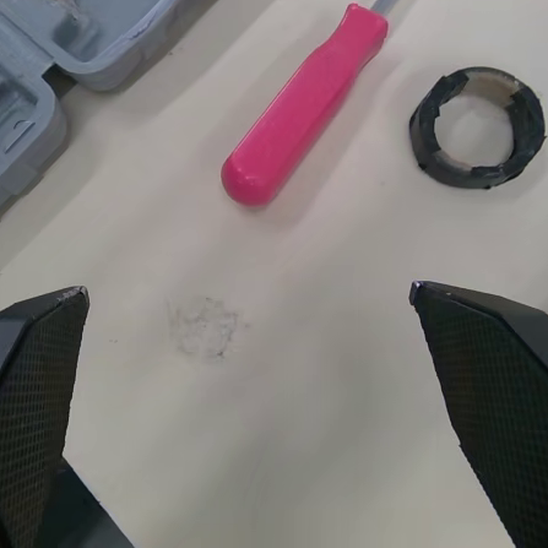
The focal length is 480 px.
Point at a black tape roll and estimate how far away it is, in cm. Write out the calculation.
Pixel: (493, 85)
Endpoints: (438, 180), (517, 79)
Size in pixels = √((517 − 438)² + (180 − 79)²) = 128 px
Physical size ≈ 4.4 cm
Distance from the camera = focal length × physical size ÷ size in pixels = 480 × 4.4 ÷ 128 = 16.5 cm
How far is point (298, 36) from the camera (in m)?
0.194
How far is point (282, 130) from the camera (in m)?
0.167
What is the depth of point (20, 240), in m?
0.190
